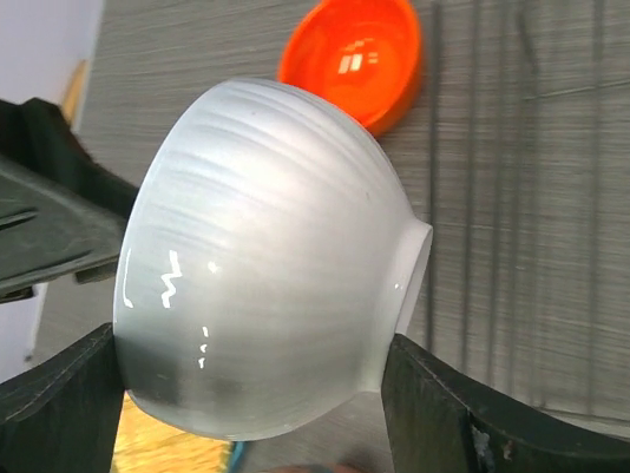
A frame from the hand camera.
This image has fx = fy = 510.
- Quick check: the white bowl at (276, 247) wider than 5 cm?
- Yes
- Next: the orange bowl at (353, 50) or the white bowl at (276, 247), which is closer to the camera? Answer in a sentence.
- Measured from the camera, the closer of the orange bowl at (353, 50) and the white bowl at (276, 247) is the white bowl.
